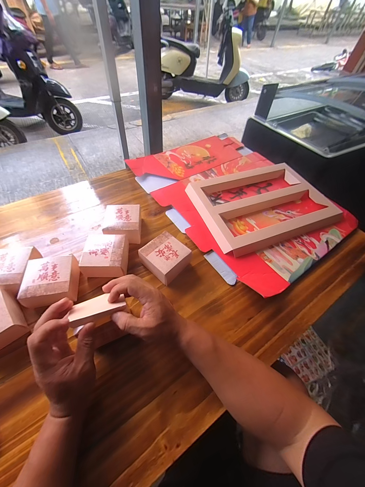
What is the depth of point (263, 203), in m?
0.584
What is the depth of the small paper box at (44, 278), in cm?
39.6
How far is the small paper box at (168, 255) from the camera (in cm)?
45.0
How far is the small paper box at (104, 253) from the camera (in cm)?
44.0
